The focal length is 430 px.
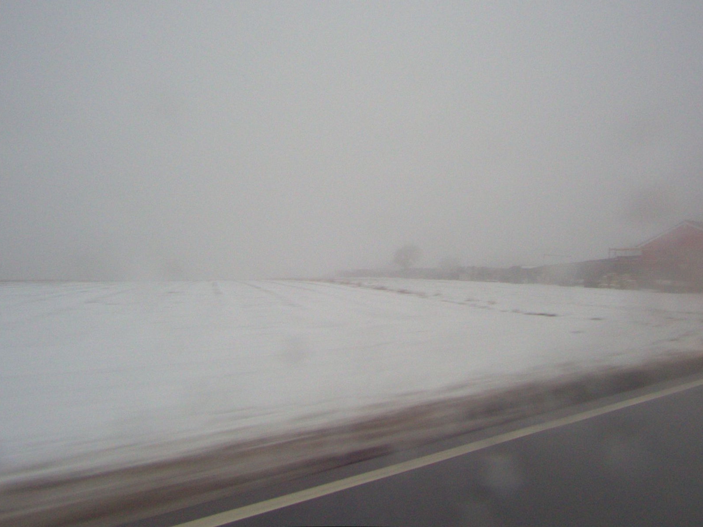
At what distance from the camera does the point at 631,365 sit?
6570mm

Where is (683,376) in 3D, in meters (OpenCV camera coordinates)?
(4.91, 1.54, 6.11)

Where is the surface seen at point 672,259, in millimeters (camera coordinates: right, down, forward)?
(36123, -418, 46467)

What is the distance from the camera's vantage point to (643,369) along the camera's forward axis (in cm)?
648

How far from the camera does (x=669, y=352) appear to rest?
7284 millimetres

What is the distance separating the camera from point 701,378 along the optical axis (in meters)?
5.96

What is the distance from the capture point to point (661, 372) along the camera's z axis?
625 centimetres

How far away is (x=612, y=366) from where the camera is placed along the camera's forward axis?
638 cm

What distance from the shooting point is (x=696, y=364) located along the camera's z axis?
22.4ft

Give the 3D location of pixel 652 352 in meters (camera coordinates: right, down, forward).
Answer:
(5.32, 1.45, 7.27)

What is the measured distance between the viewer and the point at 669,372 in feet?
21.0

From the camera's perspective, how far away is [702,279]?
43523 mm
